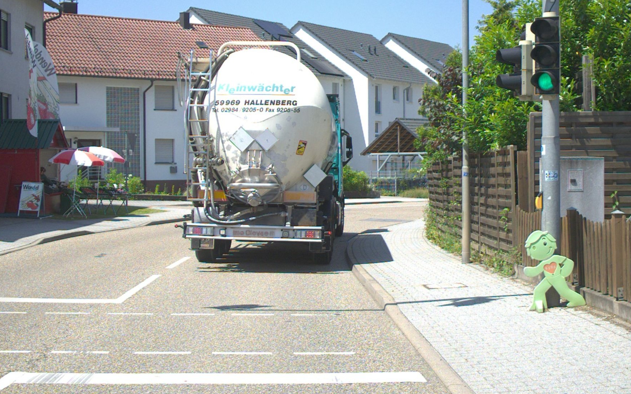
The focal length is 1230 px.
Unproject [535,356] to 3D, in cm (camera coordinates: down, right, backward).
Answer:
(132, 184, -1029)

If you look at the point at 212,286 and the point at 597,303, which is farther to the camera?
the point at 212,286

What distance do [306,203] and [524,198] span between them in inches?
181

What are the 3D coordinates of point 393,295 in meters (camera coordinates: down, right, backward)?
(1.23, 0.98, -15.43)

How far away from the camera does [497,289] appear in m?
15.8

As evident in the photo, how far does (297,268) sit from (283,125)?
118 inches

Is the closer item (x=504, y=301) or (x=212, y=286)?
(x=504, y=301)

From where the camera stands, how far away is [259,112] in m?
20.0

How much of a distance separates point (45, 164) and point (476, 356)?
96.0 ft

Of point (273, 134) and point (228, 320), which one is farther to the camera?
point (273, 134)

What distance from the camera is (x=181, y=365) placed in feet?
33.8

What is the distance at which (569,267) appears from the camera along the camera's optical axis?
504 inches

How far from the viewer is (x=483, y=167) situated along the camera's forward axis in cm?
2117

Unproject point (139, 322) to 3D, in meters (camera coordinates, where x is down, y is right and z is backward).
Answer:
(1.35, -1.91, -13.33)

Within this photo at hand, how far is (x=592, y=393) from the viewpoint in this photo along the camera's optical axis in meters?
8.42

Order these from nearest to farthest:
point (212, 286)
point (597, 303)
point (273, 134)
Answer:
1. point (597, 303)
2. point (212, 286)
3. point (273, 134)

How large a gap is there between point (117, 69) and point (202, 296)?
46.9 meters

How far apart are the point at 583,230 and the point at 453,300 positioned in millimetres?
1933

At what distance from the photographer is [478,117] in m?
19.2

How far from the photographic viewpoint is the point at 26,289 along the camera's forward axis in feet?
55.2

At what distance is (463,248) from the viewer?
23.1 m

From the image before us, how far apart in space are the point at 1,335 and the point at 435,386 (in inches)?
190

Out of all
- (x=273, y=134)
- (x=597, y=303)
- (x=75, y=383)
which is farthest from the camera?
(x=273, y=134)
